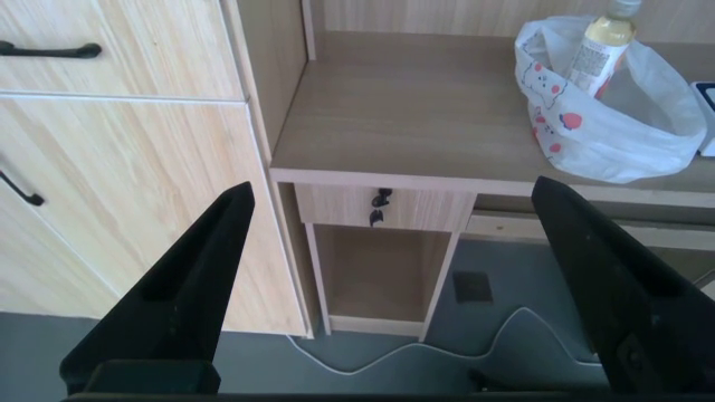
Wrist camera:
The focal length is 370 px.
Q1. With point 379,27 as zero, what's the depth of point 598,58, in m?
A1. -0.238

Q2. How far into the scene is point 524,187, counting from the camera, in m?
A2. 0.532

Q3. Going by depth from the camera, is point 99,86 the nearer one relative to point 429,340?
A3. Yes

